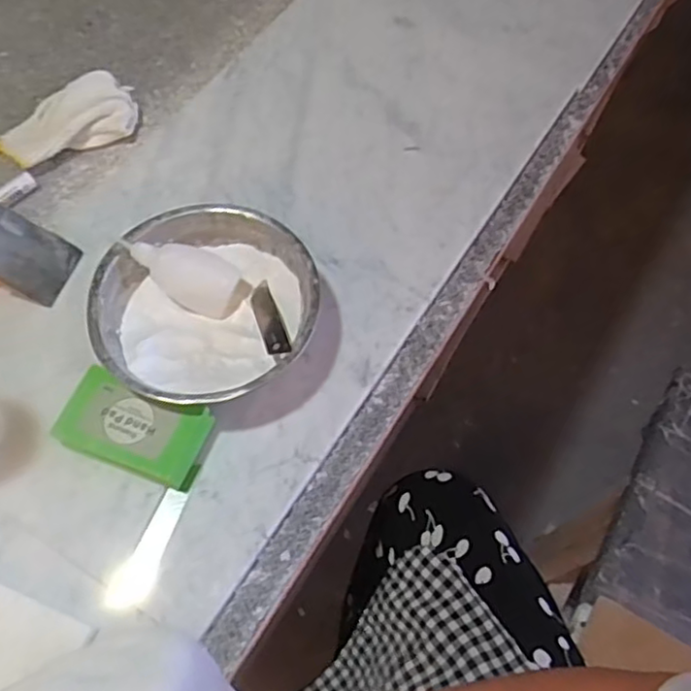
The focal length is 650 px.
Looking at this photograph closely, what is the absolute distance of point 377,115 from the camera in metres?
0.628

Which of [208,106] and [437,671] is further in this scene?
[208,106]

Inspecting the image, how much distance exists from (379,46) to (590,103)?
0.219 meters

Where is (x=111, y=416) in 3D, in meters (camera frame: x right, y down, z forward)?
(-0.163, 0.050, 0.461)

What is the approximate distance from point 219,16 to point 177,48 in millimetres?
64

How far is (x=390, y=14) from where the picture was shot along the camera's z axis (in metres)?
0.692

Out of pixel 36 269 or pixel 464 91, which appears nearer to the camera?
pixel 36 269

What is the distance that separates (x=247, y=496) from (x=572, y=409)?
1038 millimetres

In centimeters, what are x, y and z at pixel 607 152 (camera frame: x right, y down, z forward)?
(61.5, -45.2, 152.8)

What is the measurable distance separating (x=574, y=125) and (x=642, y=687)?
1.677 ft

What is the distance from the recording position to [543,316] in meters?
1.382

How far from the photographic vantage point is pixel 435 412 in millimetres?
1312

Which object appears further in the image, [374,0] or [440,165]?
[374,0]

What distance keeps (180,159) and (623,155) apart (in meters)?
1.252

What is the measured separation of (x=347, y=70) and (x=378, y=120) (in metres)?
0.073

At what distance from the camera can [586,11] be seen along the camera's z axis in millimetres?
690

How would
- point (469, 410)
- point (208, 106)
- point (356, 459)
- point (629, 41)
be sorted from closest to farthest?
point (356, 459) → point (208, 106) → point (629, 41) → point (469, 410)

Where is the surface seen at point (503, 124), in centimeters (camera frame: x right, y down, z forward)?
(14.8, -20.6, 61.4)

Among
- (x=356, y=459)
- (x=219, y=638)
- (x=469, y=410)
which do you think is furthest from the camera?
(x=469, y=410)

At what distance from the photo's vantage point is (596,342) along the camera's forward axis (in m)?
1.359

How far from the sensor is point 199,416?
46.7cm

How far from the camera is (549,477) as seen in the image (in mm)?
1311

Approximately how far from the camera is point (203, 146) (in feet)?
2.009
